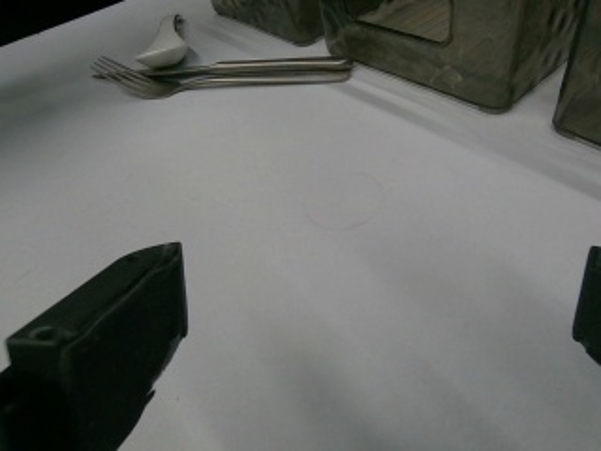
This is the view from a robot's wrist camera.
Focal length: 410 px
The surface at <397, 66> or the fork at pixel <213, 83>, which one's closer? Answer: surface at <397, 66>
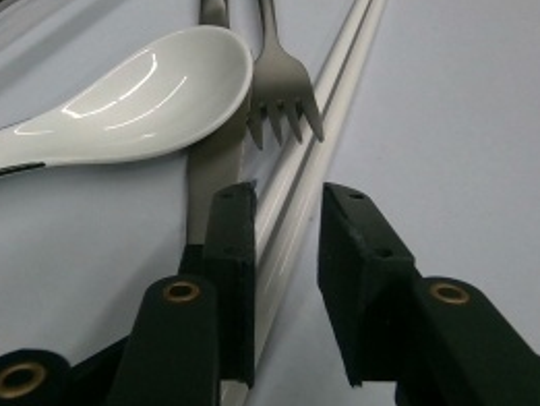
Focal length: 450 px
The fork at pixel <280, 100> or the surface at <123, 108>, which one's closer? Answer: surface at <123, 108>
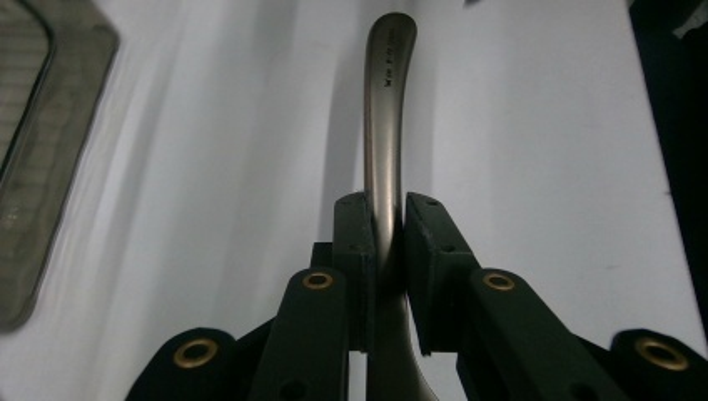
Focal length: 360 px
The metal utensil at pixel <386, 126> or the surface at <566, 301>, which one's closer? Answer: metal utensil at pixel <386, 126>
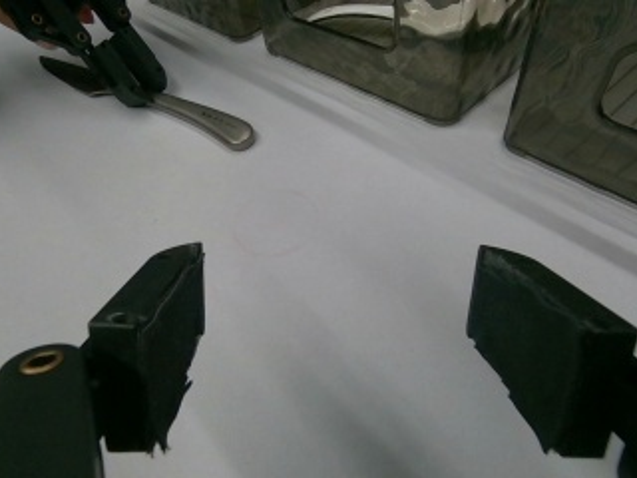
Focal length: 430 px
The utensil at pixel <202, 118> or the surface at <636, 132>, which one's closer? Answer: surface at <636, 132>
